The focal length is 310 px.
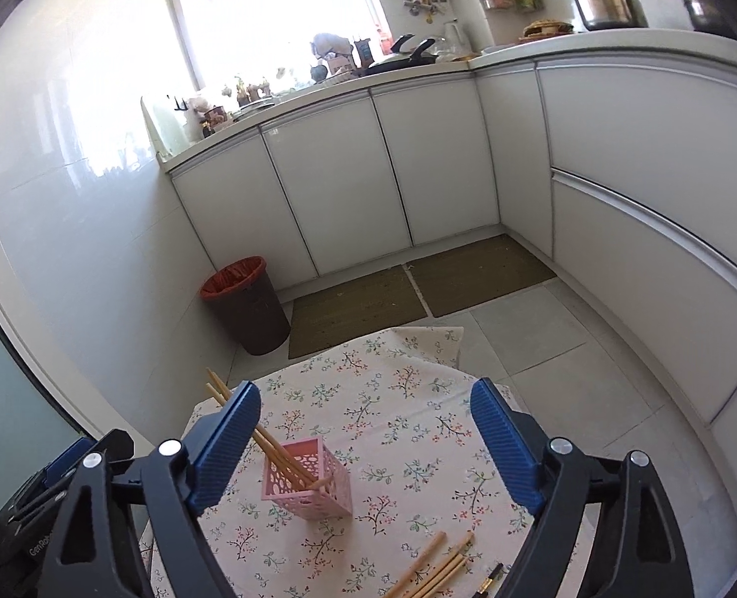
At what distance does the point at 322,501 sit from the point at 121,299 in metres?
0.706

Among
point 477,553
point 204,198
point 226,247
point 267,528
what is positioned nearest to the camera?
point 477,553

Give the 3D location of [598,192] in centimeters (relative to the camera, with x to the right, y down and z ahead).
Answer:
(56.1, -26.4, 56.1)

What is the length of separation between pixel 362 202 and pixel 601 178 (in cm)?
82.3

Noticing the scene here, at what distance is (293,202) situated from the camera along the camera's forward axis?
1077 millimetres

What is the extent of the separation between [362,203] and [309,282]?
40.2 centimetres

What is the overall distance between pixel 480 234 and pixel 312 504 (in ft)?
4.051

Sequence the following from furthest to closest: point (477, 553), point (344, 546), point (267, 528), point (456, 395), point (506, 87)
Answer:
point (506, 87)
point (456, 395)
point (267, 528)
point (344, 546)
point (477, 553)

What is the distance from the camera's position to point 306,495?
26.7 centimetres

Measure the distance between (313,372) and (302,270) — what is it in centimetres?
76.2

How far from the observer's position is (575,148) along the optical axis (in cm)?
57.8

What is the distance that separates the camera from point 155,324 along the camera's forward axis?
2.380ft

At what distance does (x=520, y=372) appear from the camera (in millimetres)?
717

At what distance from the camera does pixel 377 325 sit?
1041mm

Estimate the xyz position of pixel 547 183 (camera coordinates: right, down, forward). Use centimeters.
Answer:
(54.3, -35.2, 77.0)

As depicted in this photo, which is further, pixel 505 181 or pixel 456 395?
pixel 505 181

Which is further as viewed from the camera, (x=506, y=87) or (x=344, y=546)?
(x=506, y=87)

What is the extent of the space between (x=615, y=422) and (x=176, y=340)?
3.982 feet

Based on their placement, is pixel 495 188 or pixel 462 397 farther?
pixel 495 188

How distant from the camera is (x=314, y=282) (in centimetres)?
128.6

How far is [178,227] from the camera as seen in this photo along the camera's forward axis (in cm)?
95.5

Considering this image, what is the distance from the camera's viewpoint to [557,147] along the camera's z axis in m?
0.648

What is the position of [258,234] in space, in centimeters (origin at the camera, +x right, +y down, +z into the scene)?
(-42.8, -25.2, 112.1)
